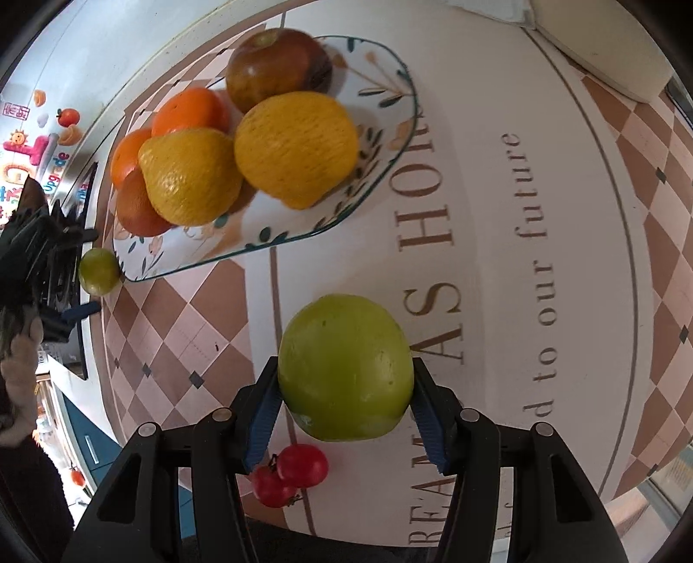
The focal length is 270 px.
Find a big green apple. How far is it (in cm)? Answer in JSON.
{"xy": [345, 356], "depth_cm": 8.5}
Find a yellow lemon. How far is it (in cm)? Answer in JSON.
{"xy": [297, 143], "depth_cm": 9.2}
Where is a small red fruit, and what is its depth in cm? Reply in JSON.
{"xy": [302, 464], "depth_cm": 12.7}
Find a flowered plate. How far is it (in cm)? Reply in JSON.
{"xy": [371, 82], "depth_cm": 12.3}
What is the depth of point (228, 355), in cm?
16.7
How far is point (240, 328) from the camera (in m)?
0.164
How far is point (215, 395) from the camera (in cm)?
17.1
